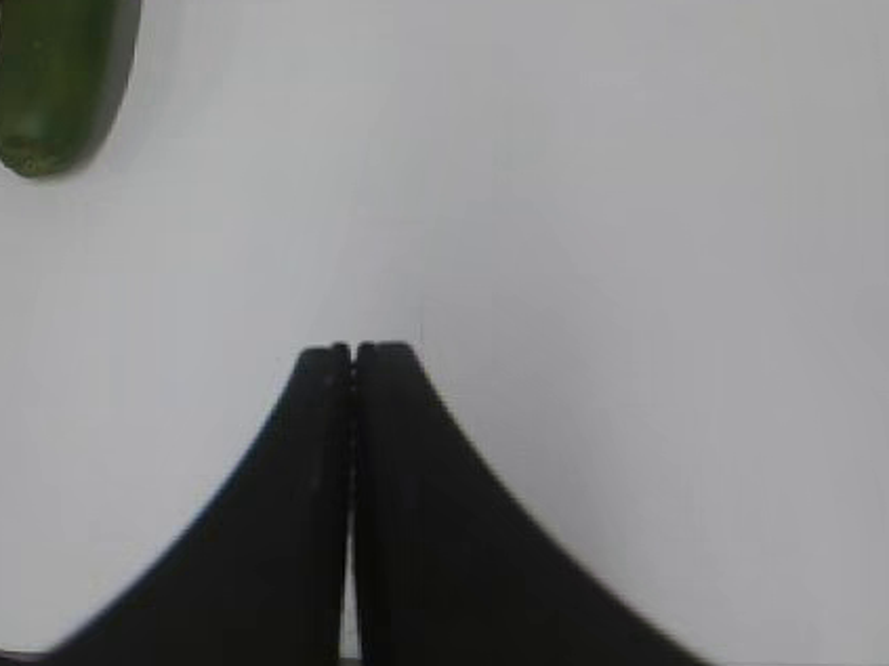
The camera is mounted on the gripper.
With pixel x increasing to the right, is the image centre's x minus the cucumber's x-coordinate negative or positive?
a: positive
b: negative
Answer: a
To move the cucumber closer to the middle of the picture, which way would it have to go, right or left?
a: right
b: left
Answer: a
